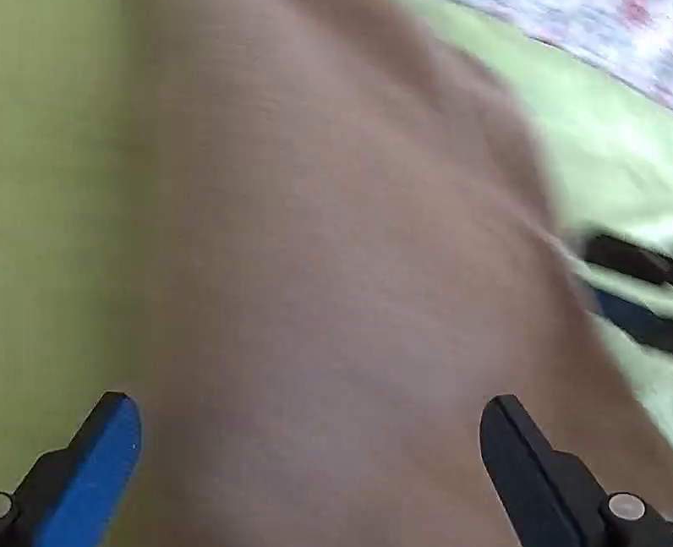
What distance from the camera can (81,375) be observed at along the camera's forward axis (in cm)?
15.2

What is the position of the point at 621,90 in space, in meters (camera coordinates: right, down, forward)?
(0.320, -0.201, 0.492)

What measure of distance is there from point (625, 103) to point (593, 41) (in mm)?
75

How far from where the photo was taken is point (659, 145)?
0.503 m

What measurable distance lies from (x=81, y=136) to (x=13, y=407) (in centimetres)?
11.5

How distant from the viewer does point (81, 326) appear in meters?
0.160

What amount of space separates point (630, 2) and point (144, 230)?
0.538 meters

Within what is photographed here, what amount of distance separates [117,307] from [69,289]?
18 mm

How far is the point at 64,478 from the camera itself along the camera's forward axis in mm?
75

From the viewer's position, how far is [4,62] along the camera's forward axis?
182 mm

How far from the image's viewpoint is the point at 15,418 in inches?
5.27

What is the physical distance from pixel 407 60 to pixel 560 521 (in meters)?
0.236

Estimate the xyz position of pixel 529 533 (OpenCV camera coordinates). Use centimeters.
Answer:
(3.5, 4.7, 8.2)

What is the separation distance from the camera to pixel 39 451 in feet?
0.436

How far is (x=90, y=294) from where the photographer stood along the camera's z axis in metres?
0.167

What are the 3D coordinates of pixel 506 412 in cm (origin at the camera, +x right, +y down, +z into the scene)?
(3.5, 2.8, 9.9)

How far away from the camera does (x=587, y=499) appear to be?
0.074m
